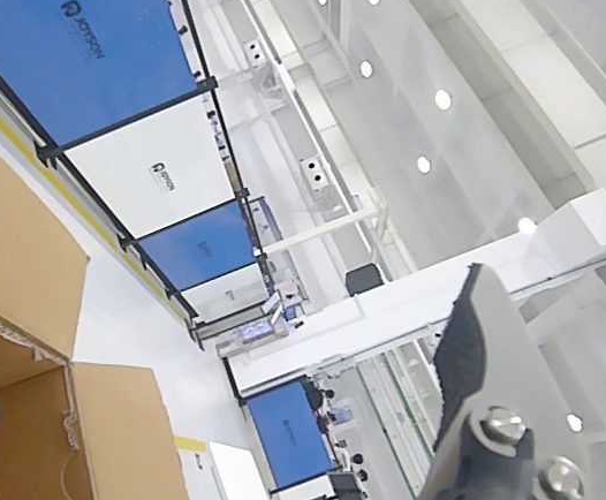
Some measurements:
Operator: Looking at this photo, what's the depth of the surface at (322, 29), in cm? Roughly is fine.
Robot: 921 cm
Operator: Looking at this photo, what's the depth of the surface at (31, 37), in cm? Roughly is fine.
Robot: 242 cm
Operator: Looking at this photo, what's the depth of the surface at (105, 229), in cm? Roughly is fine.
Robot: 394 cm
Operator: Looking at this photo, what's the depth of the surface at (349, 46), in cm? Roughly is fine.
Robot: 909 cm
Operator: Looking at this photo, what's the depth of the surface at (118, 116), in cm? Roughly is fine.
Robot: 311 cm
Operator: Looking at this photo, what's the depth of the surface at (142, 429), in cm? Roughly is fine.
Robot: 58 cm
